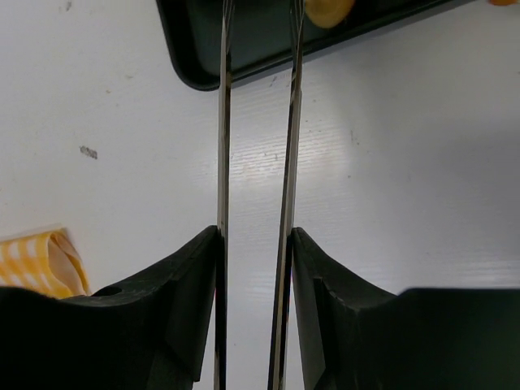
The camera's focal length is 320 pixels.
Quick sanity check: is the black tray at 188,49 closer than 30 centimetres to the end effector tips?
yep
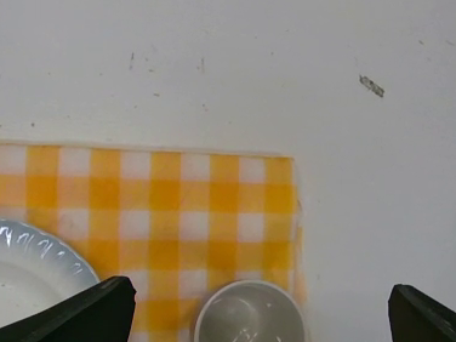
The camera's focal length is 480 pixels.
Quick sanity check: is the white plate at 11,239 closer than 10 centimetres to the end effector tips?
nope
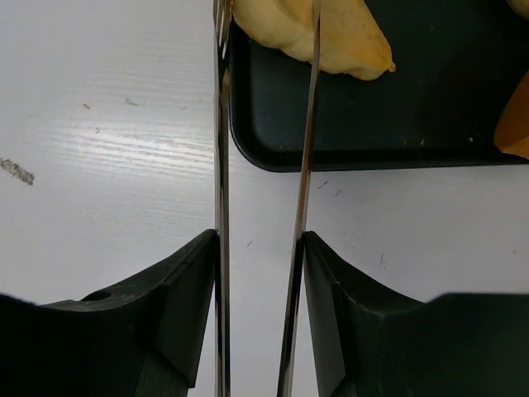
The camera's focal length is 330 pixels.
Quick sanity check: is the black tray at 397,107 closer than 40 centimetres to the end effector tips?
yep
